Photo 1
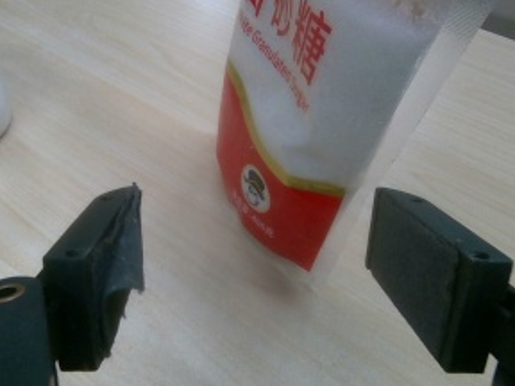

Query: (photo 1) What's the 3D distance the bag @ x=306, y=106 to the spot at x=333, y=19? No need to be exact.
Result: 0.03 m
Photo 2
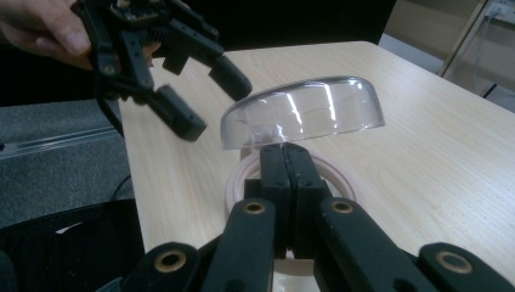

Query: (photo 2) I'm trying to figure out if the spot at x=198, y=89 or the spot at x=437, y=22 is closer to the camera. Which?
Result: the spot at x=198, y=89
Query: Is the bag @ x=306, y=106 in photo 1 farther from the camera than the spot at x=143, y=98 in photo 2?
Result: no
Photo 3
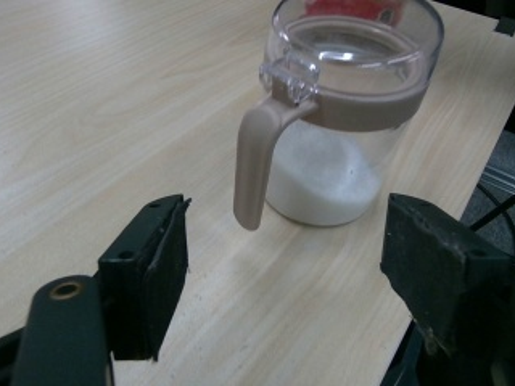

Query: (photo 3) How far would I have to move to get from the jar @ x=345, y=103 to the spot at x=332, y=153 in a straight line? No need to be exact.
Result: 0.03 m
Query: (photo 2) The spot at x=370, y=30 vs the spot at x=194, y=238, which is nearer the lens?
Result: the spot at x=194, y=238
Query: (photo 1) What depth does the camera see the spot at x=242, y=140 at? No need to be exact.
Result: 0.18 m
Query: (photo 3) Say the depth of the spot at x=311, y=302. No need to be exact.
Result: 0.18 m
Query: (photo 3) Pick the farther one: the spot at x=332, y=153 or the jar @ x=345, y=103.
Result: the spot at x=332, y=153
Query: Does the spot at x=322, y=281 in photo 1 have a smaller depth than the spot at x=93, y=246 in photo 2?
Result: yes
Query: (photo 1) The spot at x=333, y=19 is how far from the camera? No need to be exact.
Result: 0.11 m
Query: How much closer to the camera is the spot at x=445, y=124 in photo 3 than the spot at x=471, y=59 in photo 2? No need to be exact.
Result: 1.13 m
